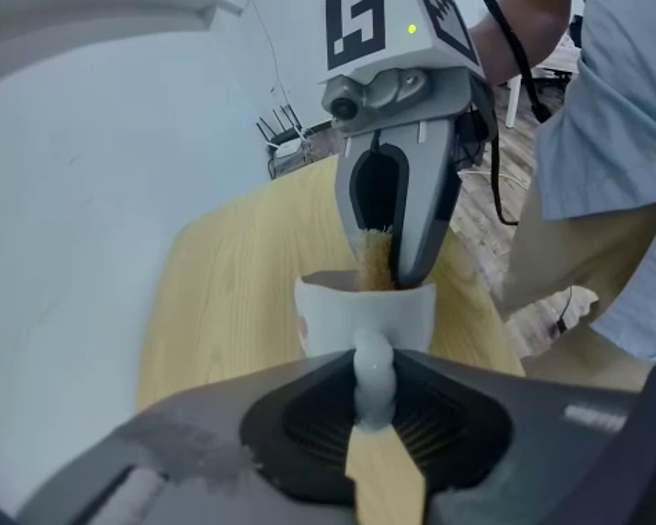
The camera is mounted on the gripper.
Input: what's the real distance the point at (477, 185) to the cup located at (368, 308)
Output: 124 centimetres.
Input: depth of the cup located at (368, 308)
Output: 11 centimetres.
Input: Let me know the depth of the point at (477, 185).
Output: 94 centimetres.
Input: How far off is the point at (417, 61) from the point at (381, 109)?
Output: 3 centimetres.
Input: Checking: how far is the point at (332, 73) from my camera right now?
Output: 11 centimetres.
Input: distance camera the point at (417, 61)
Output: 7 centimetres.
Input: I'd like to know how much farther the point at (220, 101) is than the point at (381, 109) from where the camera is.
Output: 77 centimetres.
